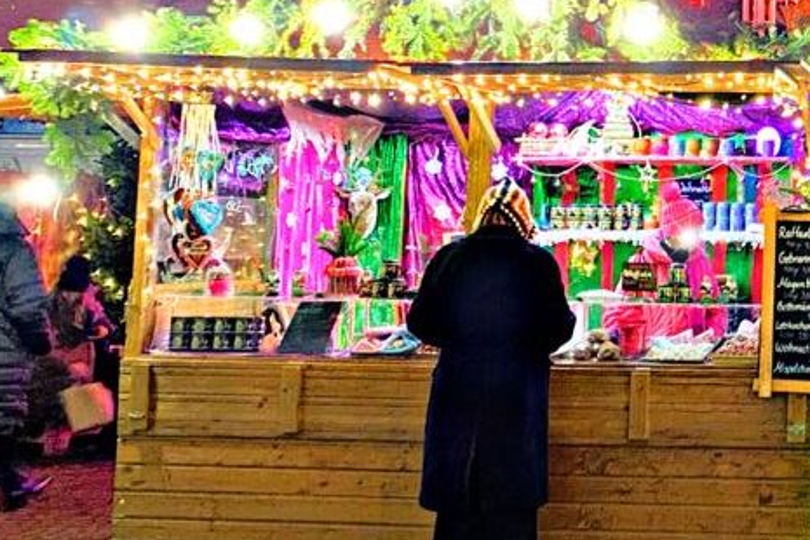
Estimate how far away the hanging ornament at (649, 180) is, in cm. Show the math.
Edges: (646, 163), (650, 192)
Physical span: about 25.6 cm
Apparent span = sqrt((650 - 646)^2 + (192 - 163)^2) = 29 px
Focal length: about 1360 px
Depth = focal length * physical span / apparent span = 1360 * 25.6 / 29 = 1200.6 cm
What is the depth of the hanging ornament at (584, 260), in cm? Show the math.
Edges: (586, 241), (586, 276)
Physical span: about 30.5 cm
Apparent span = 276 - 241 = 35 px
Depth = focal length * physical span / apparent span = 1360 * 30.5 / 35 = 1185.1 cm
